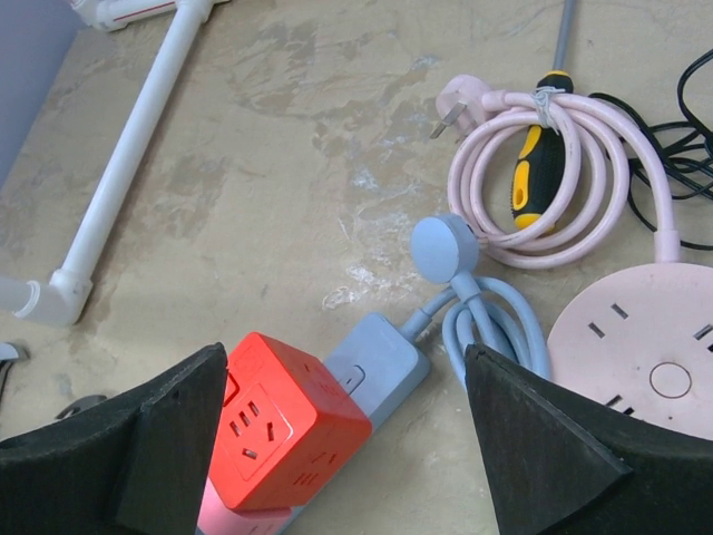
Question: Which is closest to the camera between the point at (x=417, y=340) and the point at (x=400, y=30)?
Answer: point at (x=417, y=340)

Question: Along the camera's depth axis, how much farther is the point at (x=400, y=88) than the point at (x=344, y=367) in centimeters? A rough figure will do.
Answer: 9

Question: Where along the depth axis is the point at (x=540, y=201), counting from the camera in centimeters? A rough figure will do.
Answer: 25

Question: The point at (x=632, y=85) is how far from the camera in centimeters? A rough figure will do.
Answer: 28

Question: What depth would a depth sensor at the camera report for the point at (x=233, y=134) in centimeters? A rough figure will do.
Answer: 43

Question: how far between the point at (x=344, y=367) and the point at (x=540, y=201)
Give it in centimeters. A rough figure will do.
Answer: 14

